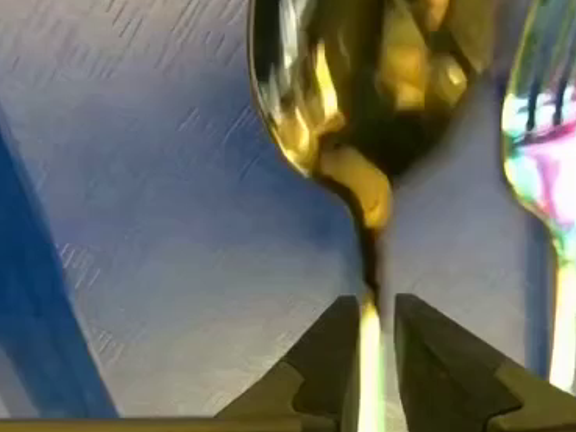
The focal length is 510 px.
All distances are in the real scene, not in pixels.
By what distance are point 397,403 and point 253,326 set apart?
4.7 cm

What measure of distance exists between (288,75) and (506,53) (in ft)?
0.15

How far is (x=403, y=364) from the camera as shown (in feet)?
0.32

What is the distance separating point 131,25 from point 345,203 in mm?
57

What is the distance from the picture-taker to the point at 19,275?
4.74 inches

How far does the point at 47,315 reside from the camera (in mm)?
124

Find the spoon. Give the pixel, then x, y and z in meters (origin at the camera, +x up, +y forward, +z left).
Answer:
(362, 70), at (0.027, 0.095, -0.014)

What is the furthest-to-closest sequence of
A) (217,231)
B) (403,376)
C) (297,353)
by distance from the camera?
(217,231), (403,376), (297,353)

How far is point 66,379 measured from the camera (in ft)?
0.43

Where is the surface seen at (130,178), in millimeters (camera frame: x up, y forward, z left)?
(8, 114, 34)

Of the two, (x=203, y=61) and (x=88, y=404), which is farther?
(x=88, y=404)

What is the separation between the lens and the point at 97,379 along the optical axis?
13.1 cm

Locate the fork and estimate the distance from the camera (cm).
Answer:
(575, 147), 11.2 cm

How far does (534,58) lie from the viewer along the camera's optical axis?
10.4 cm

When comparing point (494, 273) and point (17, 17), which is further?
point (494, 273)

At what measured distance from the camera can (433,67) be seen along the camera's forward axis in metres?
0.10

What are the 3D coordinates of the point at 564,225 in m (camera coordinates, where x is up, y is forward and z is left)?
(-0.002, 0.120, -0.069)

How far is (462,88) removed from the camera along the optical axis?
99 mm

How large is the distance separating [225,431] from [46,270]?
0.10 meters
